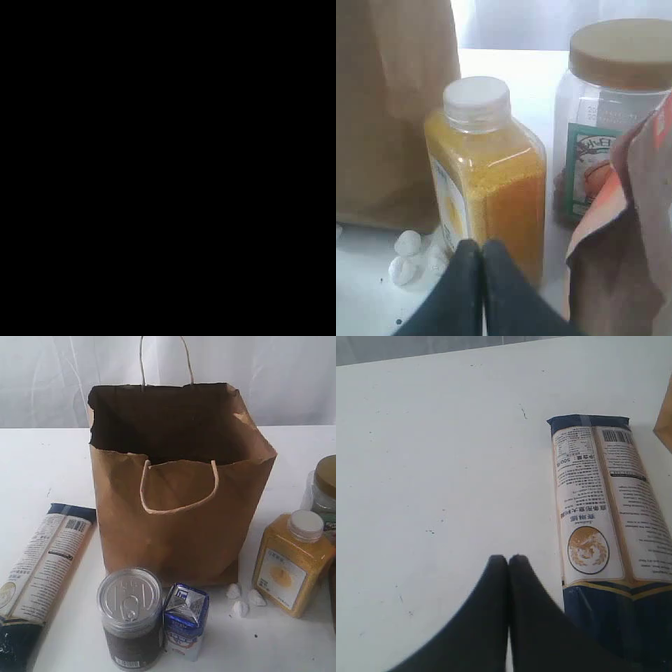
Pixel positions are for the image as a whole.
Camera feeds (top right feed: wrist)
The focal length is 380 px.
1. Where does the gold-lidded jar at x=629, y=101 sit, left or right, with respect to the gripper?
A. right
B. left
A. right
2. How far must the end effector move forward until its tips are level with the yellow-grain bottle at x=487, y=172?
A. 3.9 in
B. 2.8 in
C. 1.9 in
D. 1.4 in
A. 3.9 in
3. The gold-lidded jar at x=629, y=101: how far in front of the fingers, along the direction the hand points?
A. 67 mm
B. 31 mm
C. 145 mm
C. 145 mm
